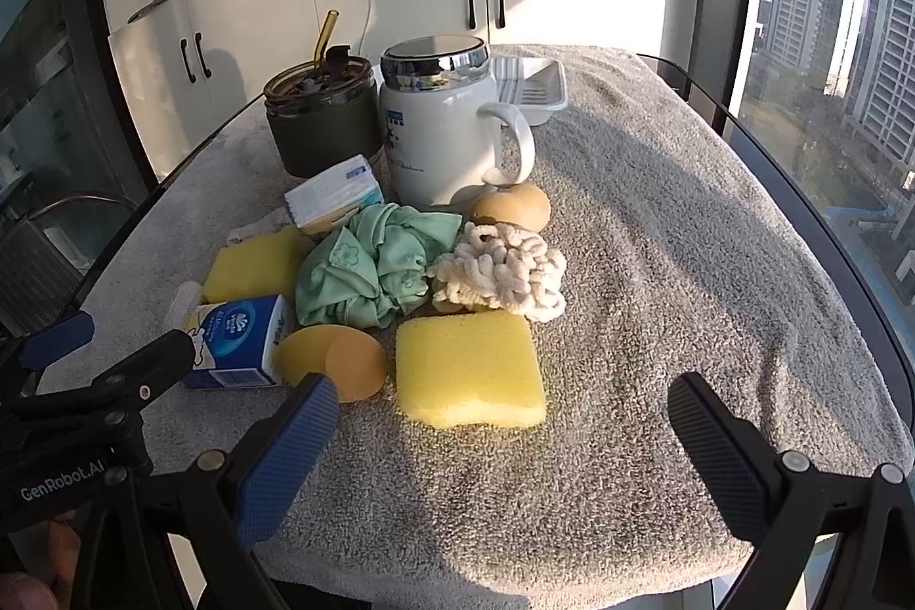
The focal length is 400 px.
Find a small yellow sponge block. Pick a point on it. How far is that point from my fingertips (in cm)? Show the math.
Where the fingertips would meet: at (504, 371), depth ≈ 12.9 cm
Small yellow sponge block: at (465, 369), depth ≈ 17.6 cm
Forward = object depth − fingertip depth = 17.6 − 12.9 = 4.7 cm
Right of the fingertips ≈ -1.7 cm
Down from the fingertips ≈ 1.2 cm
Distance = √(forward² + right² + down²) = √(4.7² + (-1.7)² + 1.2²) = 5.1 cm
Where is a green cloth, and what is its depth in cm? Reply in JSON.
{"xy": [363, 274], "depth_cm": 20.1}
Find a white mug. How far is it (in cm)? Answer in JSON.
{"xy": [440, 117], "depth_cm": 24.7}
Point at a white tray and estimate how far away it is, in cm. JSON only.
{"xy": [527, 82], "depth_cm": 51.3}
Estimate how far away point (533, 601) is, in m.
0.13
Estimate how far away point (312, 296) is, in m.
0.20
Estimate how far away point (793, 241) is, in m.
0.27
